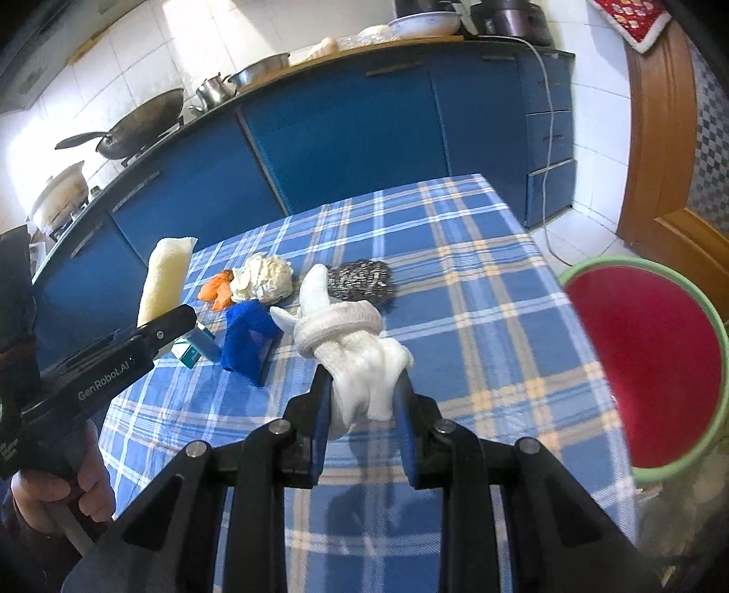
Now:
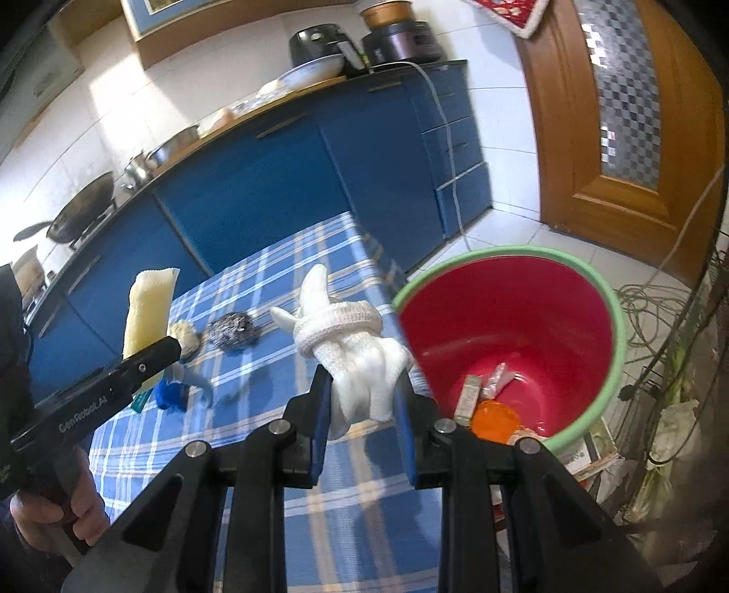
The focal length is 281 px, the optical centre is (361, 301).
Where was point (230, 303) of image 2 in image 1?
[336, 246]
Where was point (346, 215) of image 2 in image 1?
[480, 177]
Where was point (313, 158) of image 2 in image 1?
[421, 111]
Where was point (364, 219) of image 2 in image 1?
hidden
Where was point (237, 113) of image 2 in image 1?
[343, 45]
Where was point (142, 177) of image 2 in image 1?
[216, 99]
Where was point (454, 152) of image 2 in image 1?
[552, 142]
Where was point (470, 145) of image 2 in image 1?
[565, 139]
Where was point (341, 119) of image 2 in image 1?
[453, 78]
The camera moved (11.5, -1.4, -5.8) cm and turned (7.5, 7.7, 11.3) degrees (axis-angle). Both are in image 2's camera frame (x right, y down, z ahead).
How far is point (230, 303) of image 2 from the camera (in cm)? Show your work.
Match in image 1: (336, 246)
Lens distortion: too large to triangulate
Estimated depth: about 39.0 cm
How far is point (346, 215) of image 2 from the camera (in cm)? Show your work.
Match in image 1: (480, 177)
Lens distortion: too large to triangulate
Estimated depth: about 45.6 cm
